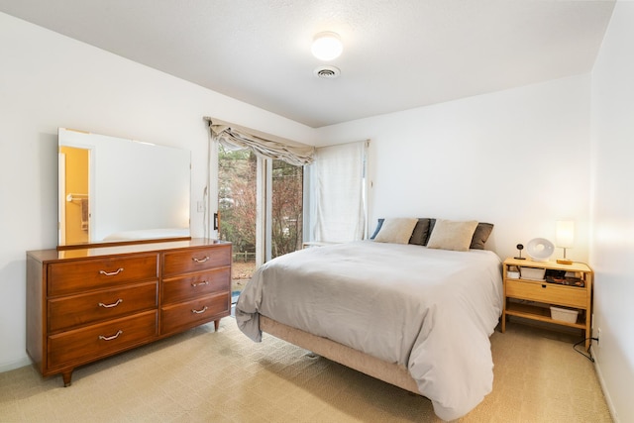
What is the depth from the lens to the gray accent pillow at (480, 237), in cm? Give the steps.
Edges: (487, 222), (475, 249)
True span across the view ≈ 30.1 cm
Apparent span = √((487 − 475)² + (249 − 222)²) = 30 px
Focal length ≈ 290 px
Depth = focal length × true span ÷ apparent span = 290 × 30.1 ÷ 30 = 291.0 cm
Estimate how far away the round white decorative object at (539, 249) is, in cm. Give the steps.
Edges: (525, 249), (554, 249)
True span across the view ≈ 26.9 cm
Apparent span = 554 − 525 = 29 px
Depth = focal length × true span ÷ apparent span = 290 × 26.9 ÷ 29 = 269.0 cm
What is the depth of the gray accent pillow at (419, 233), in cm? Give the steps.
Edges: (424, 218), (416, 245)
True span across the view ≈ 32.3 cm
Apparent span = √((424 − 416)² + (245 − 218)²) = 28 px
Depth = focal length × true span ÷ apparent span = 290 × 32.3 ÷ 28 = 334.5 cm
